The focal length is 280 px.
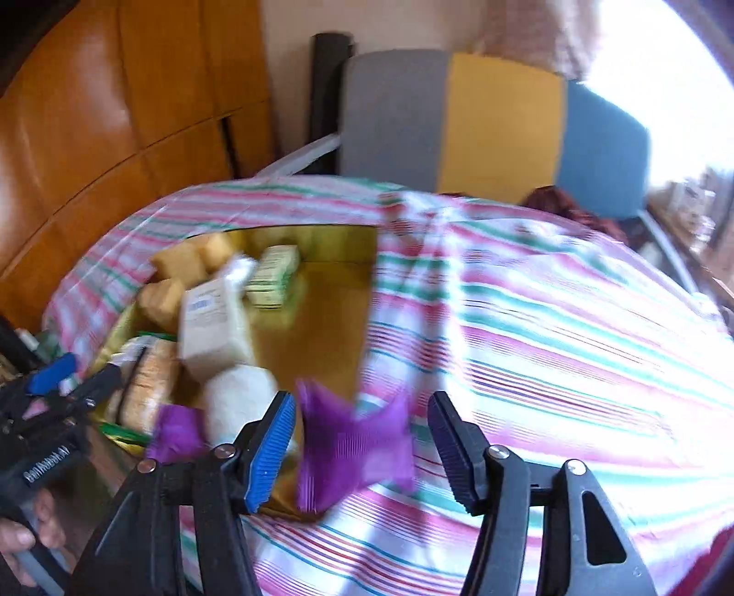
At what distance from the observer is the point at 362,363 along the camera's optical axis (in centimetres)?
24.2

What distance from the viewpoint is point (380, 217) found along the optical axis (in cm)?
40.6

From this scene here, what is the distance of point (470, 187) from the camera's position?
0.80 m

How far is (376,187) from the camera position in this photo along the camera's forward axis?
46.1 centimetres

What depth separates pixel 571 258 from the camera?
31.8 centimetres

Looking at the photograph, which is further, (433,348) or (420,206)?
(420,206)

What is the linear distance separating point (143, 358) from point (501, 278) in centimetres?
38.5

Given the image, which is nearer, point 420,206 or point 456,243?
point 456,243

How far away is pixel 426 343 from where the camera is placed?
0.814 feet

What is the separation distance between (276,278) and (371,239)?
0.363 ft

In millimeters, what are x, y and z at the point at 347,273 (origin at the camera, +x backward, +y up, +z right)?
(-320, 53, -15)

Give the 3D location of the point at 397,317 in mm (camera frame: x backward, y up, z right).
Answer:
(-270, 2, 35)

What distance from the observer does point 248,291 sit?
283 millimetres

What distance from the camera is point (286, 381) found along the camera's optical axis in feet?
0.77

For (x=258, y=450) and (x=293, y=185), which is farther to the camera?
(x=293, y=185)

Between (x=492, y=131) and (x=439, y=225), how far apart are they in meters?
0.63

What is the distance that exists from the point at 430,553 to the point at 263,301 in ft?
0.91

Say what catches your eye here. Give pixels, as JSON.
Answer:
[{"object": "purple packet", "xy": [353, 452]}]
